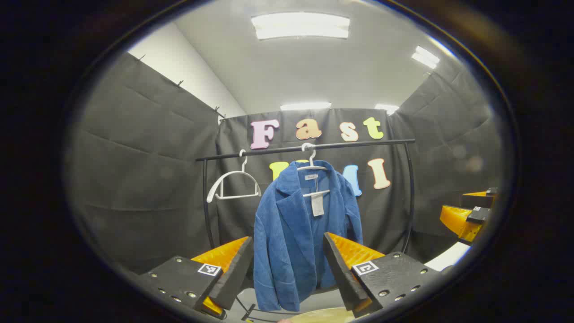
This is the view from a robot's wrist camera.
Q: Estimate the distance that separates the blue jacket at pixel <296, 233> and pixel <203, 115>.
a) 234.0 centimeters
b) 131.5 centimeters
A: b
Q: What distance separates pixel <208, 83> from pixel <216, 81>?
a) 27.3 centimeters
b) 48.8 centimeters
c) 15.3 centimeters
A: a
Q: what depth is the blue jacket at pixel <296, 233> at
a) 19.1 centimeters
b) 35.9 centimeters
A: b
